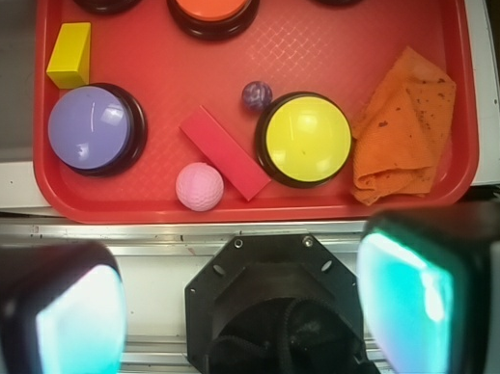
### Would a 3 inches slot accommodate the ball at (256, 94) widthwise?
Yes.

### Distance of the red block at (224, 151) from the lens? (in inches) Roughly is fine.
About 11 inches.

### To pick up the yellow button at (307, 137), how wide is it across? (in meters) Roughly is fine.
About 0.08 meters.

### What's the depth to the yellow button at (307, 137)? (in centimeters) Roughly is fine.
About 26 centimeters.

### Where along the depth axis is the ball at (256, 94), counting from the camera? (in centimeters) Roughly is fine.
About 28 centimeters.

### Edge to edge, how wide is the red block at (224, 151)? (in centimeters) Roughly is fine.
About 3 centimeters.

